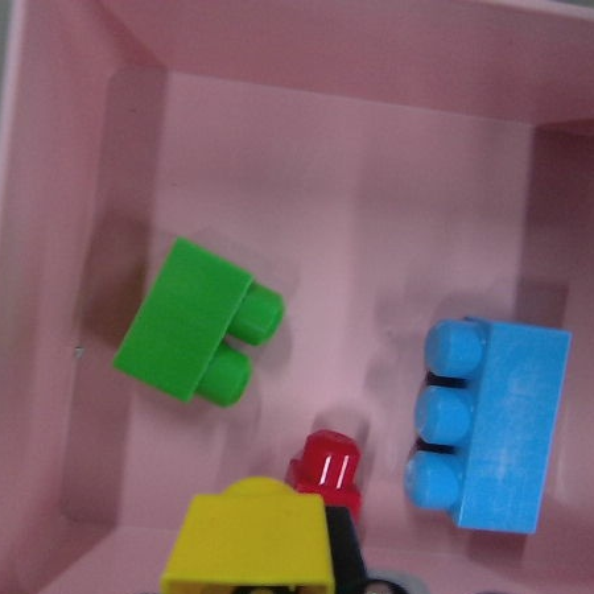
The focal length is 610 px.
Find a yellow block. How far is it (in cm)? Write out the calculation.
Pixel: (259, 533)
Opposite edges: (178, 536), (331, 563)
Apparent size = √((331 - 178)² + (563 - 536)²) = 155 px
Physical size ≈ 3.4 cm
Depth = focal length × physical size / apparent size = 610 × 3.4 / 155 = 13.4 cm
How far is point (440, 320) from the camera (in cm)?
30.7
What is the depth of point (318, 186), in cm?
29.6
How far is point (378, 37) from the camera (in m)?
0.23
